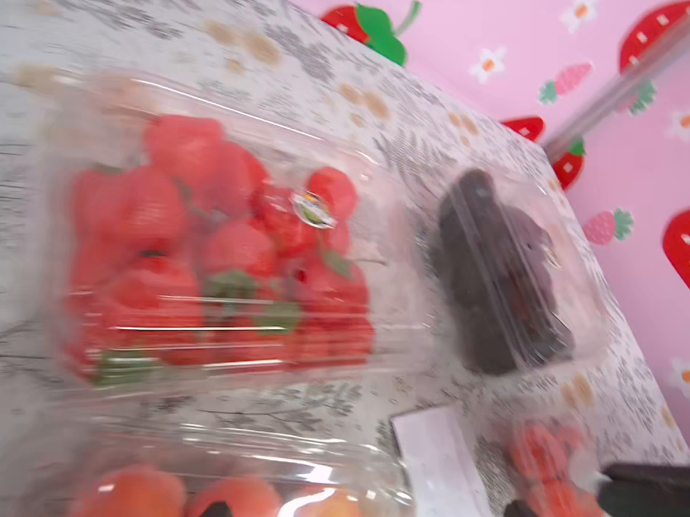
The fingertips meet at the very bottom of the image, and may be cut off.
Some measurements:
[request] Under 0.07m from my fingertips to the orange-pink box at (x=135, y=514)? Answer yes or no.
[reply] No.
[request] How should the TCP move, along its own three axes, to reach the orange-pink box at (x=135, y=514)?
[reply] 0.089m to the left, 0.049m down, 0.035m forward.
